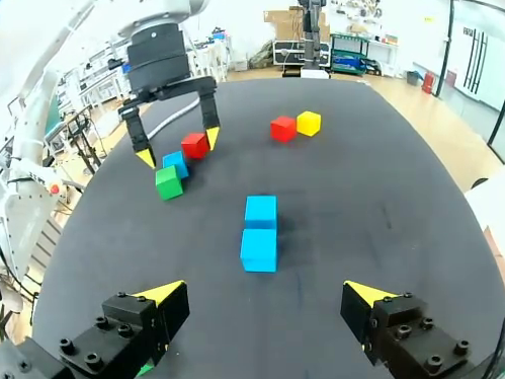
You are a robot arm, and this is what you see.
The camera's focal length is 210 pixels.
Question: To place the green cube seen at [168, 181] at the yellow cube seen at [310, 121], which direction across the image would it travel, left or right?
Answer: Right

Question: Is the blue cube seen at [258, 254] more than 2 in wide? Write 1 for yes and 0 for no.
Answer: 0

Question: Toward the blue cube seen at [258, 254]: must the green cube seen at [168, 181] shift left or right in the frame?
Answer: Right

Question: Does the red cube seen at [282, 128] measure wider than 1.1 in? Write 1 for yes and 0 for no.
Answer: 1

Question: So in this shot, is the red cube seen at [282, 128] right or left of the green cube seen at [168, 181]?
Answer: Right

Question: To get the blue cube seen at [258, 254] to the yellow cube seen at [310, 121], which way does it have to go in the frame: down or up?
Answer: Up

